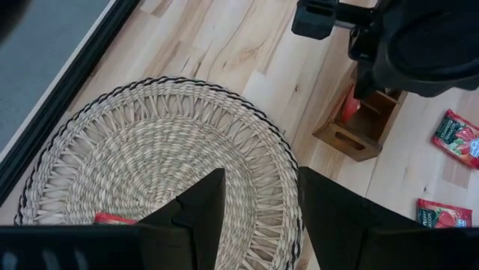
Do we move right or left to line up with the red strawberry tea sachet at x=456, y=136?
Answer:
right
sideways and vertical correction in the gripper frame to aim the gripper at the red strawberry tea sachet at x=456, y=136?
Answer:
right: 30.5 centimetres, down: 6.3 centimetres
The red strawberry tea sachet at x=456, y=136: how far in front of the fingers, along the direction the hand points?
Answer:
about 23.5 centimetres
